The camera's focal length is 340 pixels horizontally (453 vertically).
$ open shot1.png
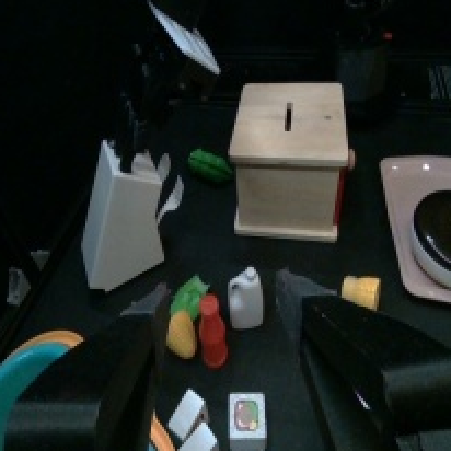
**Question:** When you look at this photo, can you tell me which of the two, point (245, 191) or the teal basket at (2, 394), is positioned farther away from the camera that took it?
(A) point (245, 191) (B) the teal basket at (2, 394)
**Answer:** A

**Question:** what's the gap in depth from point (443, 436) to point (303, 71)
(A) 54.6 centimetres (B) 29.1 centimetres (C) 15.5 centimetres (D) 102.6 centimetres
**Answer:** A

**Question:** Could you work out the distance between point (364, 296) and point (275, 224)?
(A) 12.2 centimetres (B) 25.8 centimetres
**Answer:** A

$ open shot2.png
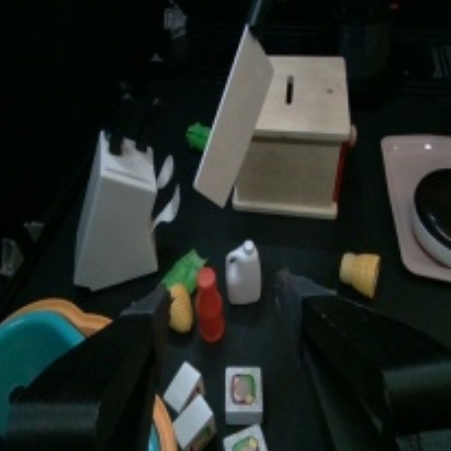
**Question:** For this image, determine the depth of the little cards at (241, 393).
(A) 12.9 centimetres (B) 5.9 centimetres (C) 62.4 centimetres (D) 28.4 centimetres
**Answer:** D

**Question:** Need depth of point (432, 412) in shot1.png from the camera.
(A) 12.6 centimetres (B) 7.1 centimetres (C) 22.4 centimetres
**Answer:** B

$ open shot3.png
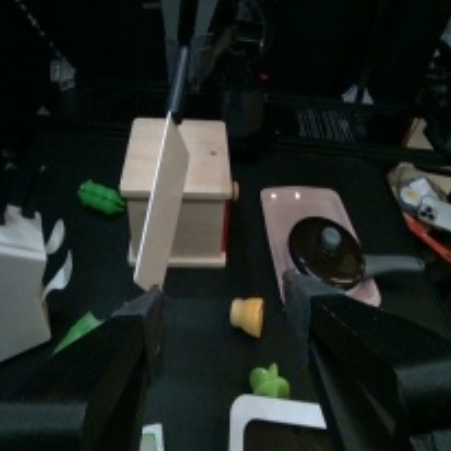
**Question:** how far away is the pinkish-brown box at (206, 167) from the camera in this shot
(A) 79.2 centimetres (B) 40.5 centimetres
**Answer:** B

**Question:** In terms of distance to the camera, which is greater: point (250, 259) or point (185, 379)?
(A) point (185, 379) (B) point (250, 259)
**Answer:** B

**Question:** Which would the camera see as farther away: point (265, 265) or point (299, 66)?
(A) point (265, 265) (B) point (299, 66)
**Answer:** B

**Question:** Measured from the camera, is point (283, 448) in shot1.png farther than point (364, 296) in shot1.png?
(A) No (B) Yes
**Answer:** A

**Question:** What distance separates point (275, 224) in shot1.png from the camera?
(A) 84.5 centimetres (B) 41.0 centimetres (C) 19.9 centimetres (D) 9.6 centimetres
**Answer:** B

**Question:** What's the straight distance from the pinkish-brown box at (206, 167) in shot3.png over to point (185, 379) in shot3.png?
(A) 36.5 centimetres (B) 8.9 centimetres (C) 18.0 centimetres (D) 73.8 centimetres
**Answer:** C

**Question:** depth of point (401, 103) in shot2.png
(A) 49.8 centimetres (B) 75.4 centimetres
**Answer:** A

